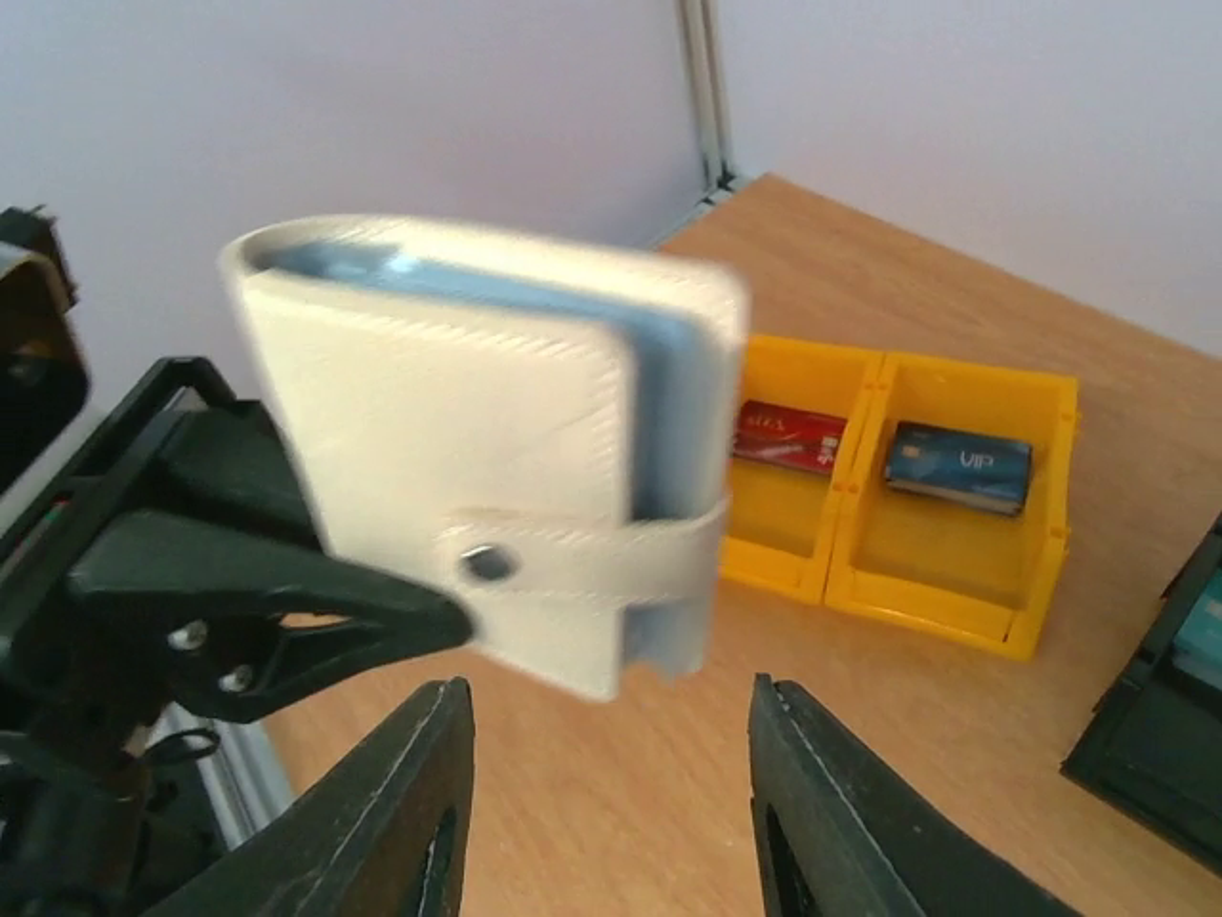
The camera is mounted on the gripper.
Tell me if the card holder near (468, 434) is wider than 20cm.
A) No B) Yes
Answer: A
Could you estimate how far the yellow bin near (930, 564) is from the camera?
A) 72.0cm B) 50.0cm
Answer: B
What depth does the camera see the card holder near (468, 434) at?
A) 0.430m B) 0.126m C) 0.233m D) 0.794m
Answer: B
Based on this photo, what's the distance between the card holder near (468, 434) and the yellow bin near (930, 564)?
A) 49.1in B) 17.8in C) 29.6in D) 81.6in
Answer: B
